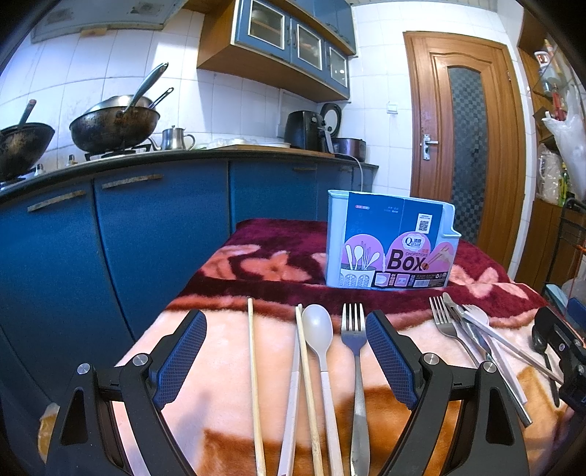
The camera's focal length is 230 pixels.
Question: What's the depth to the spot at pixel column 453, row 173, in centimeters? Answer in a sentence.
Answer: The estimated depth of the spot at pixel column 453, row 173 from the camera is 112.7 cm.

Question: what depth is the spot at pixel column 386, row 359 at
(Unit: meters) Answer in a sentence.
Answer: The spot at pixel column 386, row 359 is at a depth of 0.082 m.

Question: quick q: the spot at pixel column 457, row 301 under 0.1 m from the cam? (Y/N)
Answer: N

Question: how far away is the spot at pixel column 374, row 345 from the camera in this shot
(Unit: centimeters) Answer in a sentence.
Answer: The spot at pixel column 374, row 345 appears at a camera distance of 9.7 cm.

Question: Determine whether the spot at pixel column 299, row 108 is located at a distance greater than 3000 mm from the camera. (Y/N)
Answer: N

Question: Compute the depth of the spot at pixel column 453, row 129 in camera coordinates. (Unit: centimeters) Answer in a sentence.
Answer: In this image, the depth of the spot at pixel column 453, row 129 is roughly 101.7 cm.

